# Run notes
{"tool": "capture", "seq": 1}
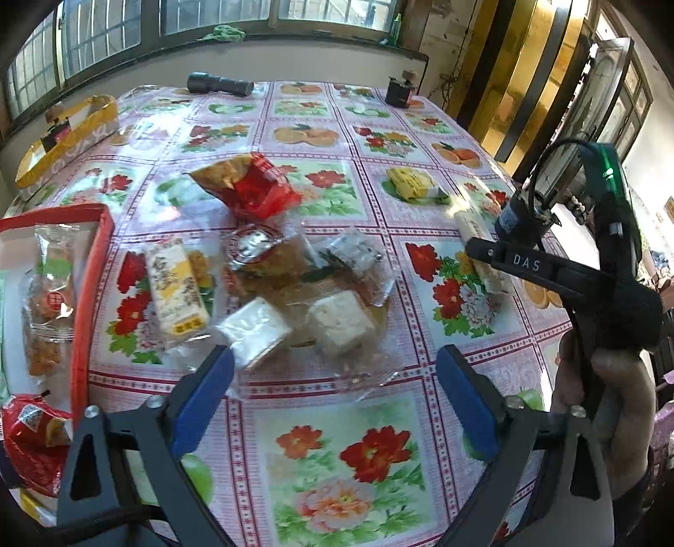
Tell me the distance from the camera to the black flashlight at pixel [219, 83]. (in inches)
Approximately 14.3 inches.
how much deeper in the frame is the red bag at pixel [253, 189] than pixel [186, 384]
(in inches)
It's 3.6 inches farther away.
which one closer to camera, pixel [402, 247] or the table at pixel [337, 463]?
The table at pixel [337, 463], I think.
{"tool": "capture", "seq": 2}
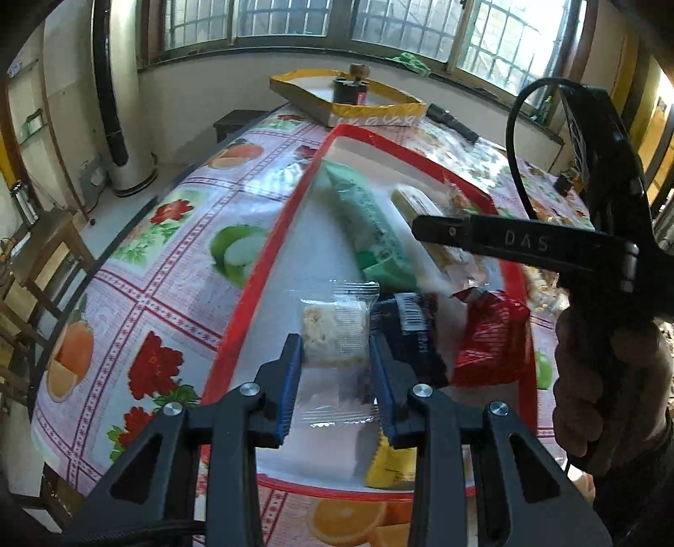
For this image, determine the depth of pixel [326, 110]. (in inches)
Roughly 11.4 inches.
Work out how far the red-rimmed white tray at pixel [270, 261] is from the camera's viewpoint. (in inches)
Somewhere near 5.7 inches.
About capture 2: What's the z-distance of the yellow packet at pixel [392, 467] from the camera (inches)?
Estimated at 4.0 inches.
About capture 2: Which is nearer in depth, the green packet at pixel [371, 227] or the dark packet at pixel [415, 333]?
It's the dark packet.
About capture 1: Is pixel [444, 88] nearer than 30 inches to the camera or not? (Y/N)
N
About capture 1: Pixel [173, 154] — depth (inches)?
Somewhere near 9.6 inches.
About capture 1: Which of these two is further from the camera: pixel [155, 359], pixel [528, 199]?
Farther: pixel [528, 199]
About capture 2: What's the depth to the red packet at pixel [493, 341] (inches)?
It's about 5.0 inches away.
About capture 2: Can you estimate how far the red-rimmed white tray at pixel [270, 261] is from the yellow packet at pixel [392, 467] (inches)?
That's roughly 5.1 inches.
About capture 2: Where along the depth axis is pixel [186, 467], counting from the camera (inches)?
Its depth is about 1.9 inches.
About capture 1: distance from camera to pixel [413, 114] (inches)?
Roughly 16.9 inches.
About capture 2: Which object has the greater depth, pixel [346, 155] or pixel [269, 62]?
The farther one is pixel [269, 62].
